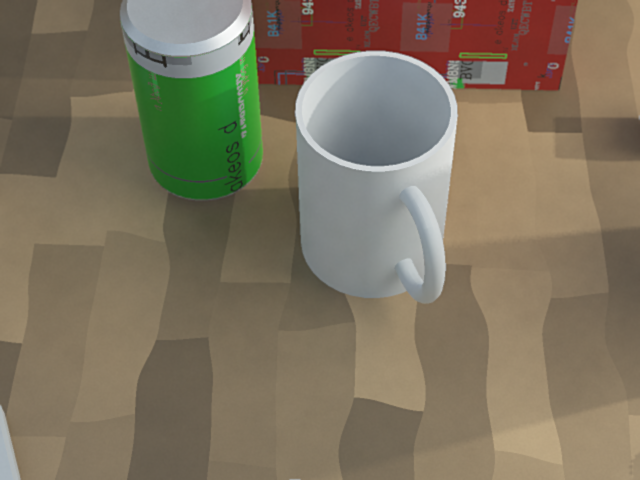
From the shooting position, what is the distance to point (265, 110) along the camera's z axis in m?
0.74

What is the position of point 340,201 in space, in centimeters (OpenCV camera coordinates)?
(1.0, -1.9, 59.5)

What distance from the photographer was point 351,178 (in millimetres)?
578

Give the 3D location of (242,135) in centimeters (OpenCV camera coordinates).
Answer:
(-4.2, -5.6, 66.3)

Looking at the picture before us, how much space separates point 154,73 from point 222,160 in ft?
0.24

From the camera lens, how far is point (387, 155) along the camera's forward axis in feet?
2.21

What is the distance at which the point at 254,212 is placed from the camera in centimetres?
69.1

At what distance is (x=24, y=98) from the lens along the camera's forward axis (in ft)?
2.44

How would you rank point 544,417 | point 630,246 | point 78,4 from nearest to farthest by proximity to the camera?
point 544,417 < point 630,246 < point 78,4

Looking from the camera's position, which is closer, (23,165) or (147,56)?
(147,56)

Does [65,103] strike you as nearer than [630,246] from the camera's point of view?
No

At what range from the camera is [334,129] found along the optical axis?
2.132ft

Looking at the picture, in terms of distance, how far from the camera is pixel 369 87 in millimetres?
633

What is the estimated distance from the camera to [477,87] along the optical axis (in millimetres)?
742

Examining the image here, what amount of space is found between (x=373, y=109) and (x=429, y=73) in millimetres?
49

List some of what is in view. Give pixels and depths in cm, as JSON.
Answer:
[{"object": "can", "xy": [196, 93], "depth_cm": 62.1}]

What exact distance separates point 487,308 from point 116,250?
20.4 cm

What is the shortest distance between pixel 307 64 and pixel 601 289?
0.715ft
